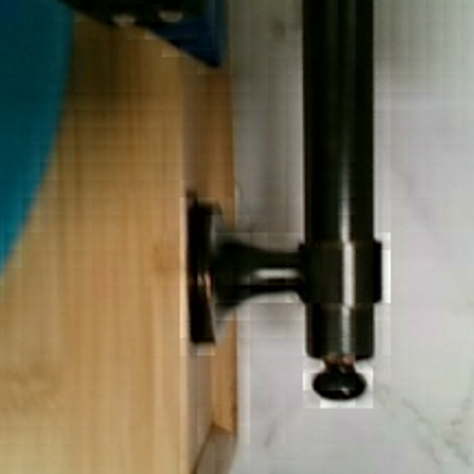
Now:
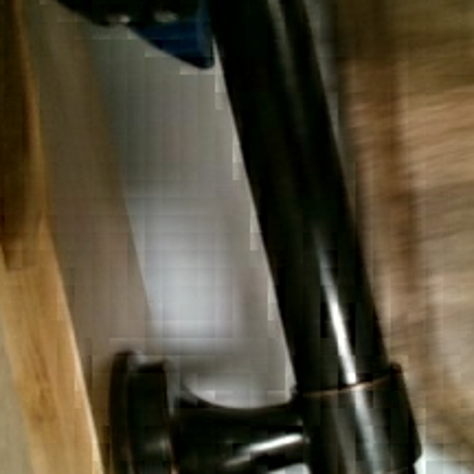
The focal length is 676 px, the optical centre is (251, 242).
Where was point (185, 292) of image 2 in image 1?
[440, 166]
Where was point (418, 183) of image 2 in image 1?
out of view
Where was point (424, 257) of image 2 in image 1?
out of view
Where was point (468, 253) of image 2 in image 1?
out of view
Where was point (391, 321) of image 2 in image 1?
out of view
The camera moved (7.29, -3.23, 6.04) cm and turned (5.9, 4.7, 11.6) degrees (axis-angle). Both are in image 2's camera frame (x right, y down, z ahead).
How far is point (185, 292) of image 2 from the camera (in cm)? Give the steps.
Same point in image 1: (440, 166)
Lens distortion: small
Without the rotation = (440, 166) rotated by (-5.9, -4.7, -11.6) degrees = (369, 206)
Parallax in x = 369 - 185 = 184 px
Pixels from centre = 369 - 251 = 118 px
Depth = (focal length * move right - pixels from centre * move ahead) / parallax = (676 * 7.29 - 118 * 6.04) / 184 = (4928.04 - 712.72) / 184 = 4215.32 / 184 = 22.9 cm
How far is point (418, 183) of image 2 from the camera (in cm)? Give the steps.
Same point in image 1: out of view, so can't triangulate
Estimated depth: about 21.9 cm
